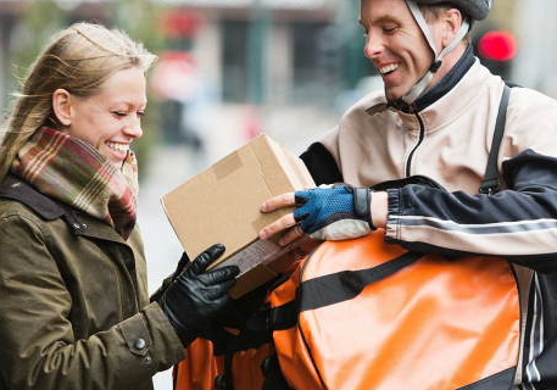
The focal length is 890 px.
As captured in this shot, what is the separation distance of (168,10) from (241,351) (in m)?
17.3

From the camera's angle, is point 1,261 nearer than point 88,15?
Yes

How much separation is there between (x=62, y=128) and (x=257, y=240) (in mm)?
591

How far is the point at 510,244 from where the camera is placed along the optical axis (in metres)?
1.93

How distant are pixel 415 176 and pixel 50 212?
882mm

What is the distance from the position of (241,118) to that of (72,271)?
2932 centimetres

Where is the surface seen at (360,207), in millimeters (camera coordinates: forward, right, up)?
(2049, 188, -29)

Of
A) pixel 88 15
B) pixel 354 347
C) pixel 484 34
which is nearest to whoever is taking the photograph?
pixel 354 347

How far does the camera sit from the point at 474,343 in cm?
195

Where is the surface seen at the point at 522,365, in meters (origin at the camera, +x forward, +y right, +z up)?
(2.04, 0.56, -0.39)

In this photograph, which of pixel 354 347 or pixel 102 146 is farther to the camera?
pixel 102 146

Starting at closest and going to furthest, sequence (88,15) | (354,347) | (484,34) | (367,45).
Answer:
(354,347) → (367,45) → (484,34) → (88,15)

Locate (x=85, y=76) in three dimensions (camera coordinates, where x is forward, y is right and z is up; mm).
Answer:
(2229, -485, 299)

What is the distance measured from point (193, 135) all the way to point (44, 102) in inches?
685

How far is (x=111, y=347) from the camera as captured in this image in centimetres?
209

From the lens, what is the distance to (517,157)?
203cm

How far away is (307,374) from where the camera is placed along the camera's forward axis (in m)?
1.93

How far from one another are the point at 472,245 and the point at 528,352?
310 mm

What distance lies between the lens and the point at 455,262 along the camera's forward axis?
2.01 meters

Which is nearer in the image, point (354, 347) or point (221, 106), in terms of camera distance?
point (354, 347)

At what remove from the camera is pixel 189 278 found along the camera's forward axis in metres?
2.17

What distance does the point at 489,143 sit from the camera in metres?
2.14

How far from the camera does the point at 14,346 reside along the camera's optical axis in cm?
203
